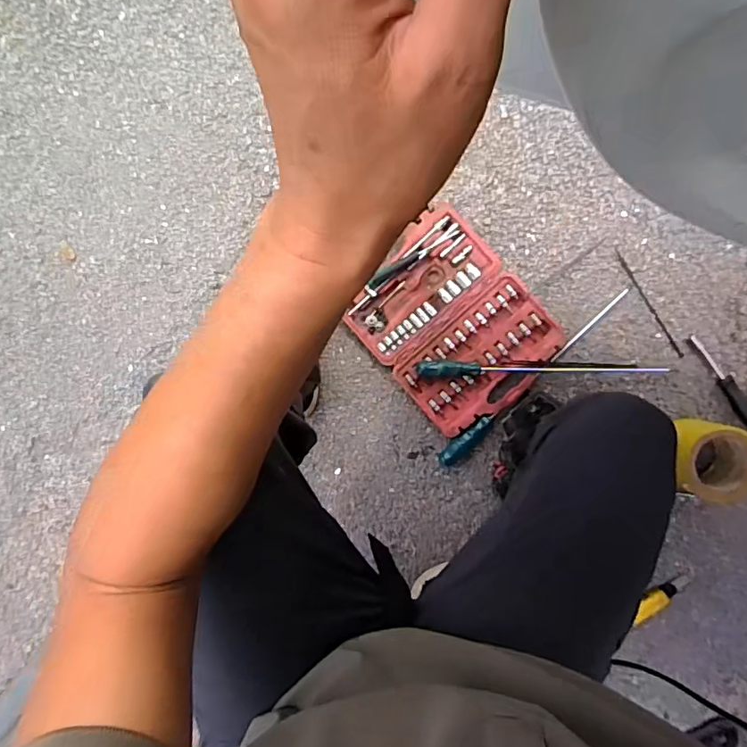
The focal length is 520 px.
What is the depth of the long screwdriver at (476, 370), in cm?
83.3
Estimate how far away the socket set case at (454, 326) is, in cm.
85.9
